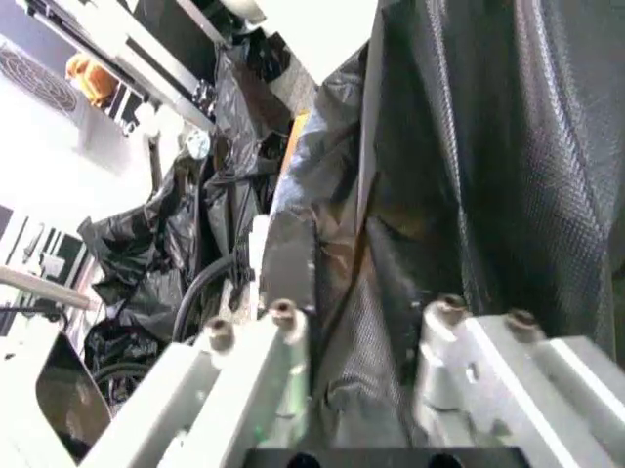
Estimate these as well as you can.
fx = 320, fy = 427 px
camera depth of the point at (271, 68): 1092 millimeters
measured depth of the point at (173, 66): 992 millimeters
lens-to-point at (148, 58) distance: 950 millimeters
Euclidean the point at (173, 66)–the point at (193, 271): 513 millimeters
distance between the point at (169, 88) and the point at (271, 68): 338 millimeters
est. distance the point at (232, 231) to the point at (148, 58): 494 millimeters
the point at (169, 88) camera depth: 1000 millimeters
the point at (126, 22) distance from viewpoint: 899 millimeters
